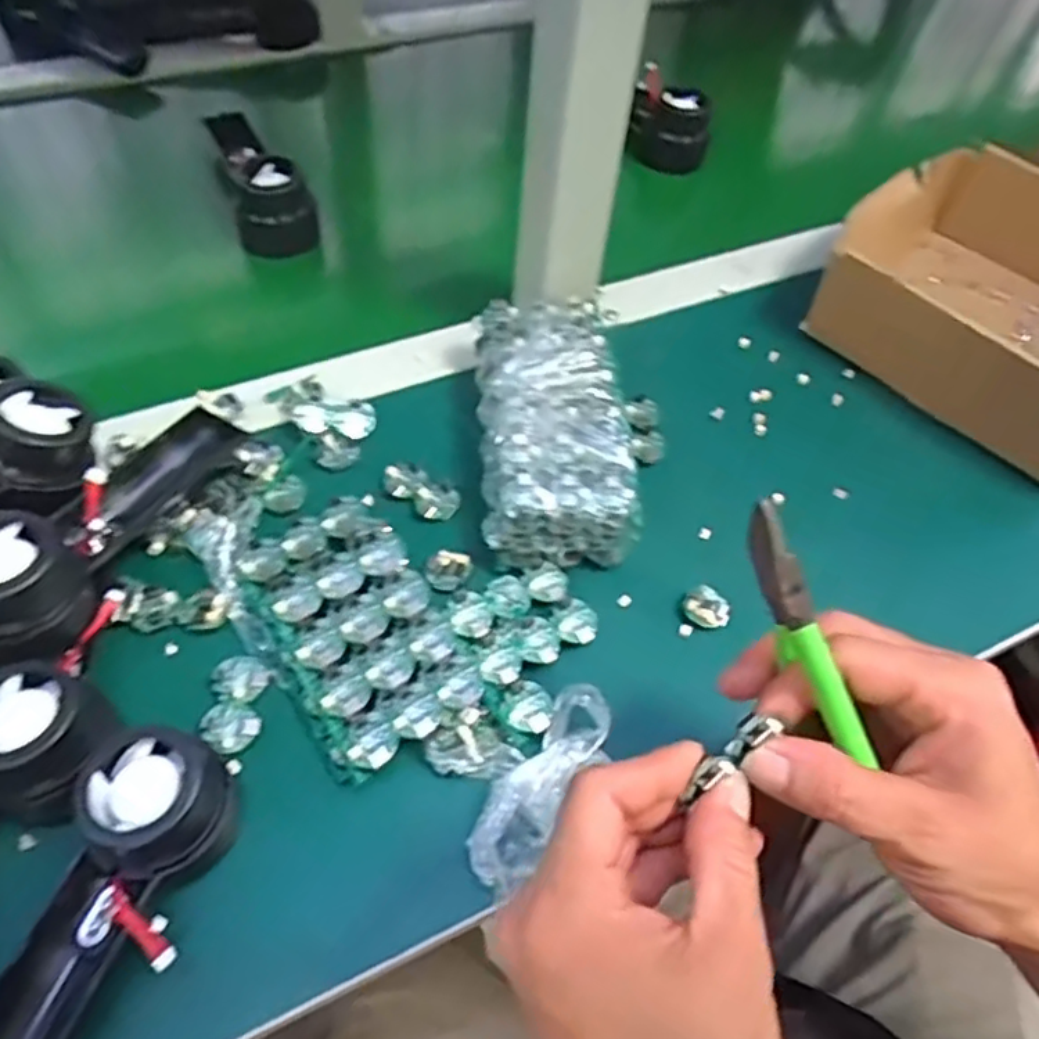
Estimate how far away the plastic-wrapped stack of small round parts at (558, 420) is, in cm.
47.2
